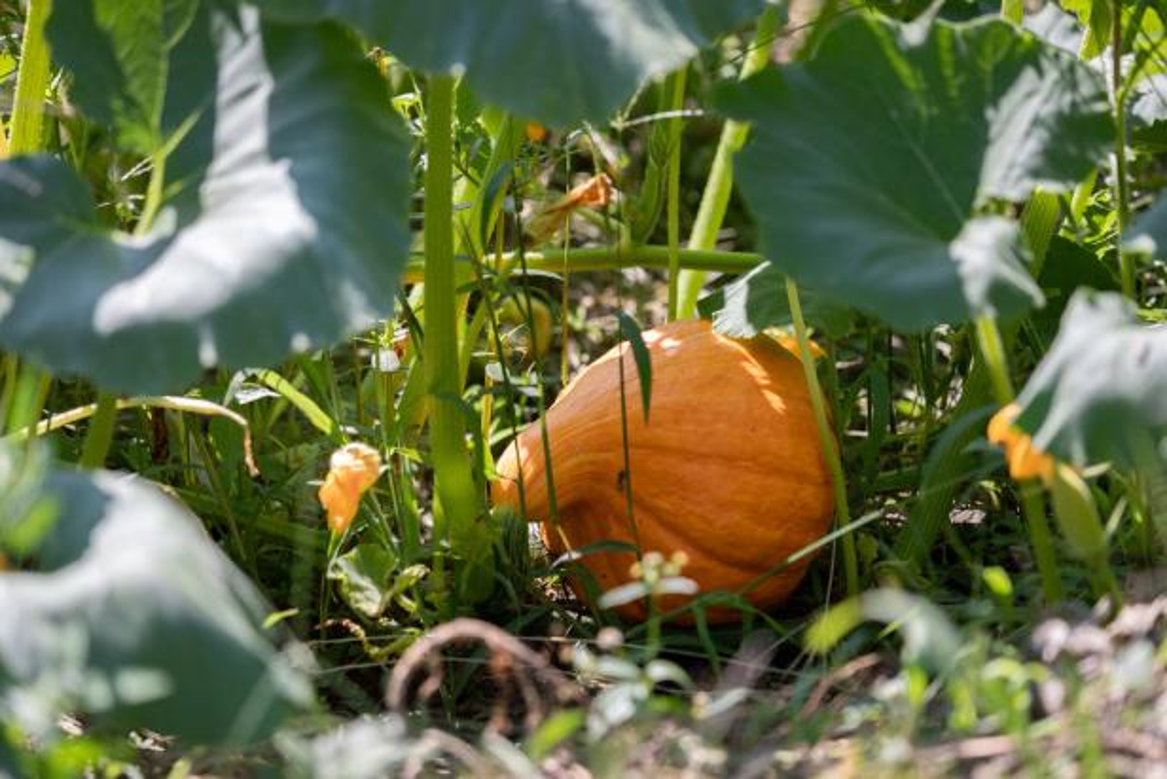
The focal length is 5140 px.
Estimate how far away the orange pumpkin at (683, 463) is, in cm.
329.6
